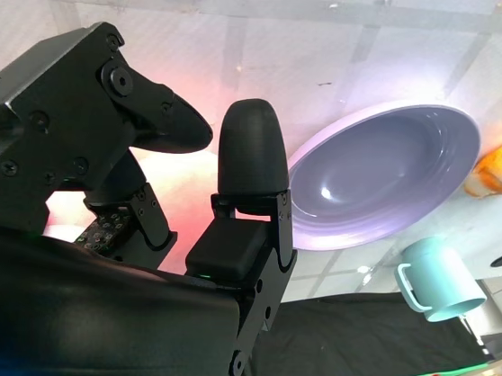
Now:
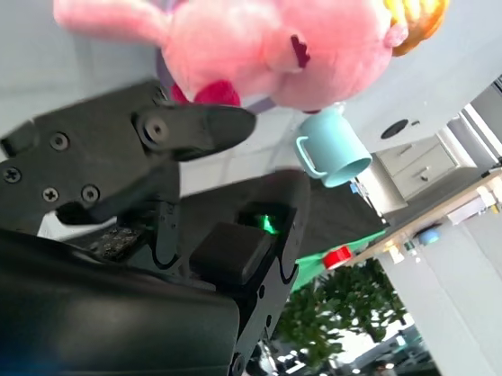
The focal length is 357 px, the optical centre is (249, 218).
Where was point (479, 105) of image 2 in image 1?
out of view
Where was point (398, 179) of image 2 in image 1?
[499, 298]
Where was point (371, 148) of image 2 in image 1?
[477, 275]
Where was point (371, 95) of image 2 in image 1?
[484, 227]
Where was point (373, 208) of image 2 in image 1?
[472, 333]
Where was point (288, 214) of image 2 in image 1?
moved
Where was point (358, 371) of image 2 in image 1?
out of view
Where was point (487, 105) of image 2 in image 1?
out of view
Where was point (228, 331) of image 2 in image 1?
on the gripper
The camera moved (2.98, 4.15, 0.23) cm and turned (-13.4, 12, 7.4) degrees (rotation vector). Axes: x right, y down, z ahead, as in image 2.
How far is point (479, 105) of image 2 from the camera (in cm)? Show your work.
Match in image 1: out of view, so can't triangulate
Depth by eye ~ 210.8 cm
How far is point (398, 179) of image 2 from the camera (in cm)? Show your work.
Match in image 1: (499, 298)
Lens distortion: too large to triangulate
Depth by eye ~ 212.2 cm
